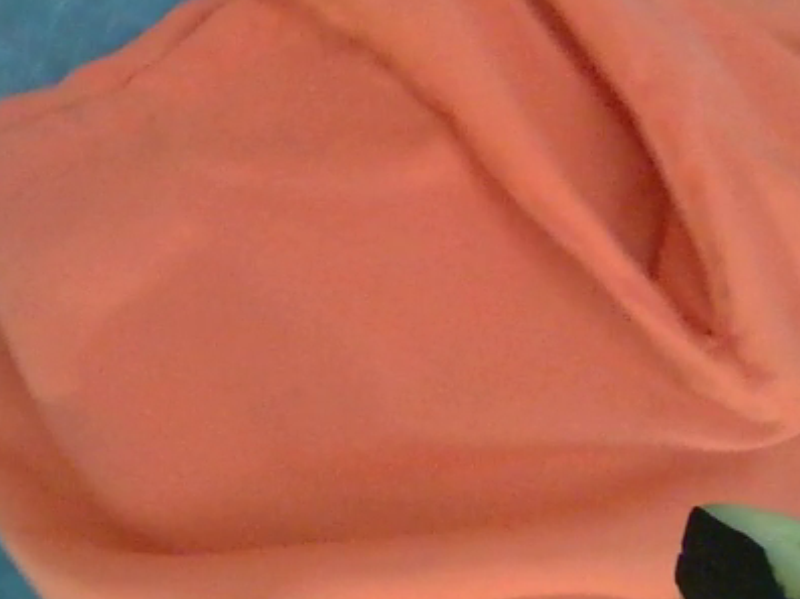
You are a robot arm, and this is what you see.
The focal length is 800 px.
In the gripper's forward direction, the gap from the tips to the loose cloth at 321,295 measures 153 mm.
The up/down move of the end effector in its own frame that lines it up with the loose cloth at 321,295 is 49 mm down.
